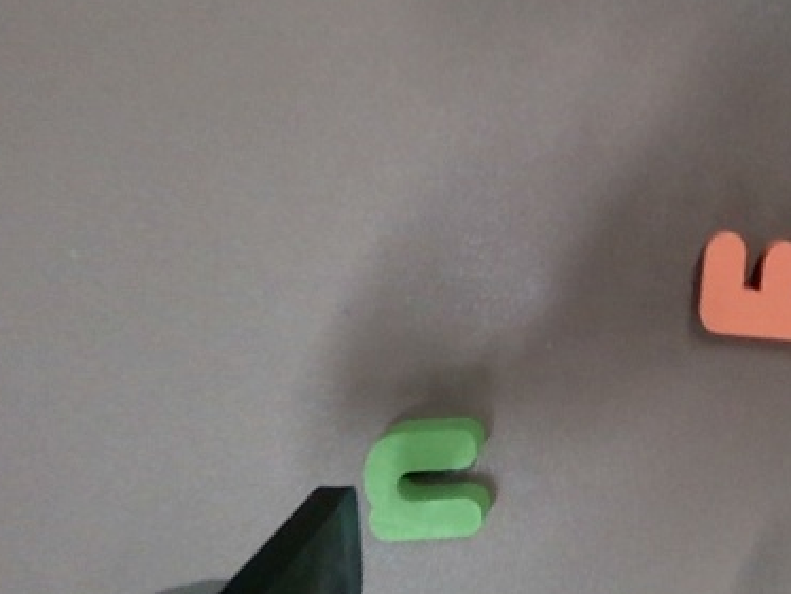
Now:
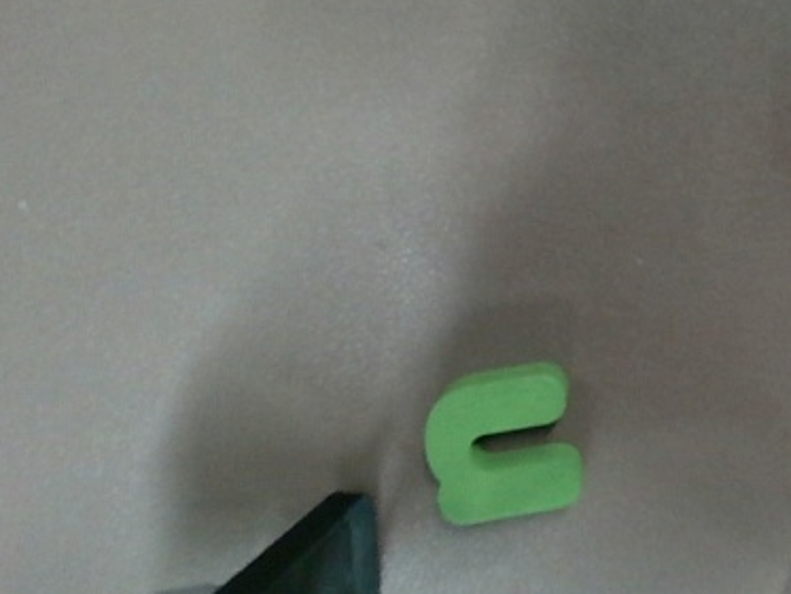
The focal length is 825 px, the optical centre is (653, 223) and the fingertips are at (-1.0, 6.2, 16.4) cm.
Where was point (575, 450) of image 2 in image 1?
[485, 490]
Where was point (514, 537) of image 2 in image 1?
[429, 555]
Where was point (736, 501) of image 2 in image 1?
[615, 544]
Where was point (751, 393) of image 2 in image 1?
[633, 460]
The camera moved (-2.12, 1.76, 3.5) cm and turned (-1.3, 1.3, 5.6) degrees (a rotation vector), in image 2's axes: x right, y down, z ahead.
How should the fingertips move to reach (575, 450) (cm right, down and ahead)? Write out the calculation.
In image 1: (485, 490)
Lens distortion: small
Without the rotation = (485, 490) rotated by (1.3, -1.3, -5.6) degrees = (493, 487)
Shift in x = 493 − 575 = -82 px
Pixels from centre = 493 − 653 = -160 px
Depth = (focal length × move right − pixels from centre × move ahead) / shift = (825 × (-2.12) − (-160) × 3.5) / (-82) = (-1749 − (-560)) / (-82) = -1189 / (-82) = 14.5 cm
Right of the camera = (x − centre x) × depth / focal length = (575 − 653) × 14.5 / 825 = -1.4 cm
Down from the camera = (y − centre y) × depth / focal length = (450 − 223) × 14.5 / 825 = 4.0 cm
From the fingertips = (right, down, depth) − fingertips = (-1.4, 4.0, 14.5) − (-1.0, 6.2, 16.4) = (-0.4, -2.2, -1.9) cm
Between the fingers? no
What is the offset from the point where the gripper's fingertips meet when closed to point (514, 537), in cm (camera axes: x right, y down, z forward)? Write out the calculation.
In image 1: (429, 555)
Lens distortion: small
Without the rotation = (429, 555) rotated by (1.3, -1.3, -5.6) degrees = (444, 556)
Shift in x = 444 − 514 = -70 px
Pixels from centre = 444 − 653 = -209 px
Depth = (focal length × move right − pixels from centre × move ahead) / shift = (825 × (-2.12) − (-209) × 3.5) / (-70) = (-1749 − (-731.5)) / (-70) = -1017.5 / (-70) = 14.5 cm
Right of the camera = (x − centre x) × depth / focal length = (514 − 653) × 14.5 / 825 = -2.4 cm
Down from the camera = (y − centre y) × depth / focal length = (537 − 223) × 14.5 / 825 = 5.5 cm
From the fingertips = (right, down, depth) − fingertips = (-2.4, 5.5, 14.5) − (-1.0, 6.2, 16.4) = (-1.4, -0.7, -1.9) cm
Between the fingers? yes
